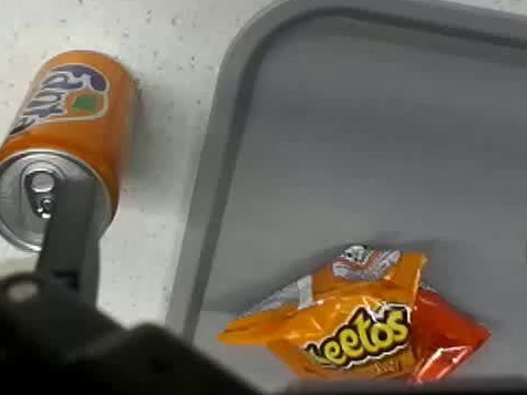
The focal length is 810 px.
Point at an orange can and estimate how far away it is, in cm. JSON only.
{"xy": [70, 128], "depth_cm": 33.8}
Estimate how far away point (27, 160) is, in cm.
32.8
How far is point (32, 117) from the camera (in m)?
0.350
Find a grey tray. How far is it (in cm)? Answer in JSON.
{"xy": [400, 106], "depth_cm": 41.4}
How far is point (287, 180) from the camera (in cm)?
43.9
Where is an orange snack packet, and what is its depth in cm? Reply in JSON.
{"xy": [355, 325], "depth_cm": 40.7}
